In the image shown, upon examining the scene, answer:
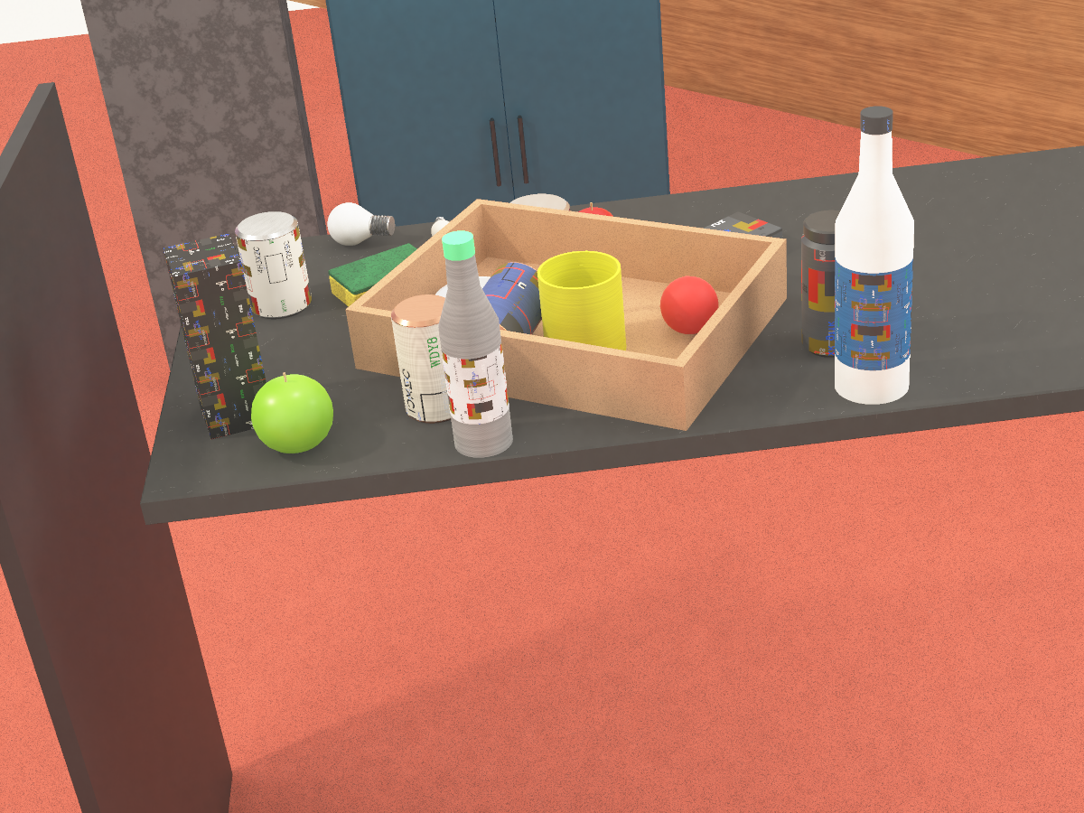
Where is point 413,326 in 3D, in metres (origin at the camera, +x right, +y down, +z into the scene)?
(-0.130, -0.081, 1.635)

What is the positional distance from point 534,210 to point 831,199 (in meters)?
0.403

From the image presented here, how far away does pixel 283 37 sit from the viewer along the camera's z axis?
326.0cm

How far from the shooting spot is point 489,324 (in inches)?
61.75

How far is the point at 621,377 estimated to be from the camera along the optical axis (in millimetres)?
1645

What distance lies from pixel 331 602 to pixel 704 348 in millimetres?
1494

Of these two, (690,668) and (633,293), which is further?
(690,668)

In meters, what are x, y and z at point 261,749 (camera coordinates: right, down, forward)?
(-0.460, 0.562, 2.654)

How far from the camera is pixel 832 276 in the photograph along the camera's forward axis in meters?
1.684

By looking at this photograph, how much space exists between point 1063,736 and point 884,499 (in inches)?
26.89

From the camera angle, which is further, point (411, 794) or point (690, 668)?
point (690, 668)

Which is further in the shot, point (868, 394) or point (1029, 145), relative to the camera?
point (1029, 145)

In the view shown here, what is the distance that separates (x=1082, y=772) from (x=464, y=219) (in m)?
1.296

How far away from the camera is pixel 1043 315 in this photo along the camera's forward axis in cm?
177.6

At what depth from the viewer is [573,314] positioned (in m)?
1.725

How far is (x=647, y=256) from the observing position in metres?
1.908

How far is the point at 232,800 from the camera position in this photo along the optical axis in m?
2.558
